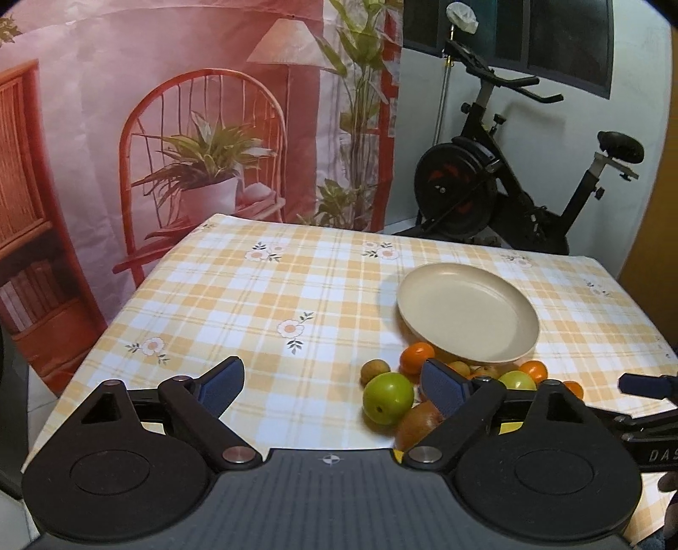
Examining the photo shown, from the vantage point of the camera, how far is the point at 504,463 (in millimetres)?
51

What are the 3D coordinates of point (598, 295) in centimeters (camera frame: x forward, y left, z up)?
(43.9, -50.5, -1.6)

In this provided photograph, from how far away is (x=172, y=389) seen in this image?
0.286 feet

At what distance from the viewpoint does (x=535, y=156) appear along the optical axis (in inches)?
47.40

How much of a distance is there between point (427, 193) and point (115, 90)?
144.6 centimetres

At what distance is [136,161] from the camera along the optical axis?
0.470 metres

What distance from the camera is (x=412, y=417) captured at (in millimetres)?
222

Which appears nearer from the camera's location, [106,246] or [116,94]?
[116,94]

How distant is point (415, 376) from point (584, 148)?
1.442 metres

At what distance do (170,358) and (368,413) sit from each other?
221mm

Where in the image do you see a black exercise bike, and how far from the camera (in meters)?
[500, 178], 1.183 meters

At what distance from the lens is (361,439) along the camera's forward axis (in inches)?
10.08

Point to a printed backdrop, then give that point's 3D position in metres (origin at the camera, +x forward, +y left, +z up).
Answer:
(169, 105), at (0.462, 0.302, 0.338)

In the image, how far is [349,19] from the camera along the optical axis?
63.5 centimetres

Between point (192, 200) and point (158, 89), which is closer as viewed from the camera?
point (158, 89)

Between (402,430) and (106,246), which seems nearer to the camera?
(402,430)

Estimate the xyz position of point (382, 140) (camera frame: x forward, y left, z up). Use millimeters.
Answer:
(987, -175, 500)

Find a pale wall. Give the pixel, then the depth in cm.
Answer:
(423, 126), 149.2 cm

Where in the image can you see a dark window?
(568, 38)

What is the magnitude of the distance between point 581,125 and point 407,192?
1.028 m

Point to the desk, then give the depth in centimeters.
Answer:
[237,296], 41.0 centimeters

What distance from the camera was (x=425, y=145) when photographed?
5.126 feet
